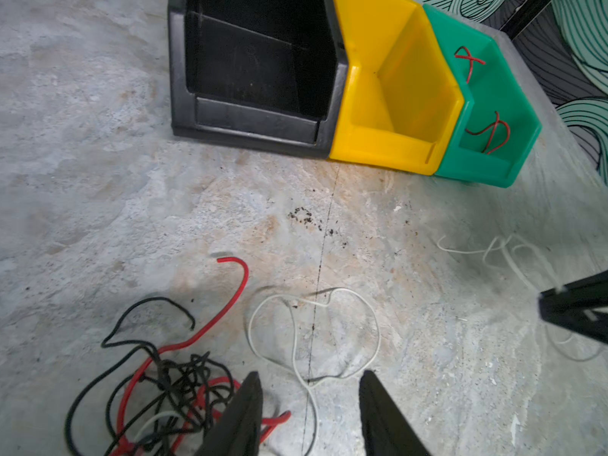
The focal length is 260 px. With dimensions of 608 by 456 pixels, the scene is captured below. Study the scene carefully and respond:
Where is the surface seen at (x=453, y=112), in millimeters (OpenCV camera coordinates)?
(138, -99, 236)

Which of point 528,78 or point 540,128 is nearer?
point 540,128

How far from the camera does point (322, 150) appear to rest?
0.215 m

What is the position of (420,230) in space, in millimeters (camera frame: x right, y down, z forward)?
(122, 3, 263)

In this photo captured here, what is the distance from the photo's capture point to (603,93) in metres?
0.522

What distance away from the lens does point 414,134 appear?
0.277 m

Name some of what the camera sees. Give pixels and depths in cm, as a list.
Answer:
- yellow bin (385,150): 23.5 cm
- black bin (246,118): 19.2 cm
- green bin (475,174): 27.6 cm

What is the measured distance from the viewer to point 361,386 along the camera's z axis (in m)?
0.089

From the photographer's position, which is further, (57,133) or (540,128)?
(540,128)

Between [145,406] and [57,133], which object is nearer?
[145,406]

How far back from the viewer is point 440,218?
0.922 ft

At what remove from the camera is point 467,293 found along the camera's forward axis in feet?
0.826

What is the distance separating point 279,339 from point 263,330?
1.3cm

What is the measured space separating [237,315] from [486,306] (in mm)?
244

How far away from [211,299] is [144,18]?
0.840ft

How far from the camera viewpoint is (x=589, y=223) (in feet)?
1.310

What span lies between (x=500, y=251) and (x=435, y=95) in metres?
0.184

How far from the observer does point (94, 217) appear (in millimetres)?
168
